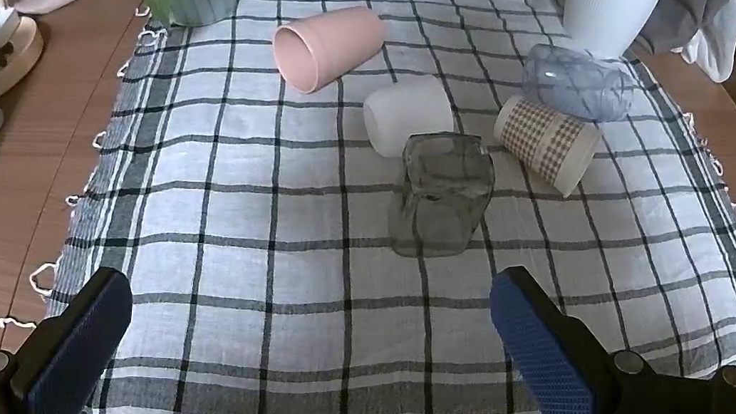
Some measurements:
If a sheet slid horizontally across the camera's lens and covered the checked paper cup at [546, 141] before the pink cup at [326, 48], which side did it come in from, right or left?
Right
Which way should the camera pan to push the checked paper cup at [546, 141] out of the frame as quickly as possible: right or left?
Left
